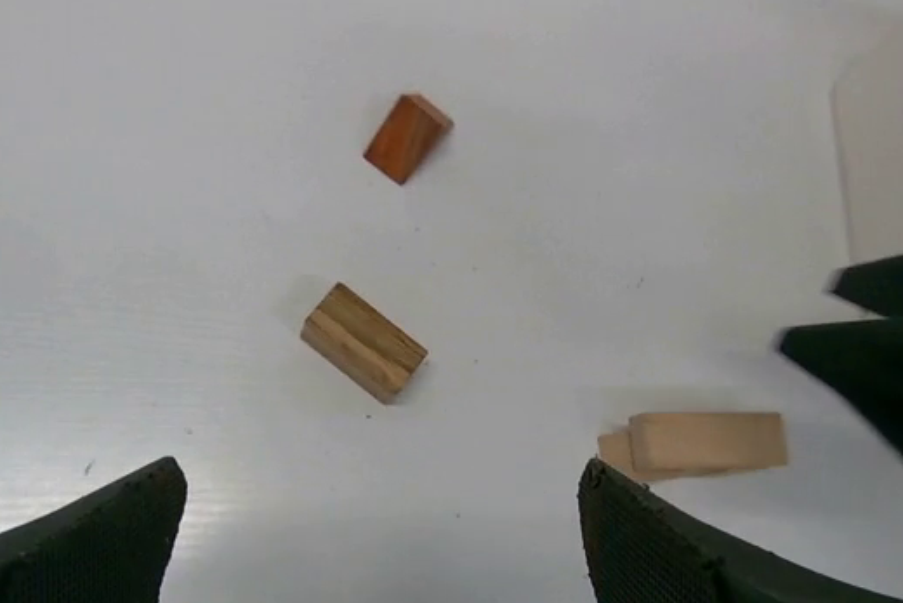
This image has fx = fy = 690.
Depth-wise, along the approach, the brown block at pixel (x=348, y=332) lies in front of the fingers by 0.16 metres.
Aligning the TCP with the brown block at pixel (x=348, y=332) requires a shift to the left.
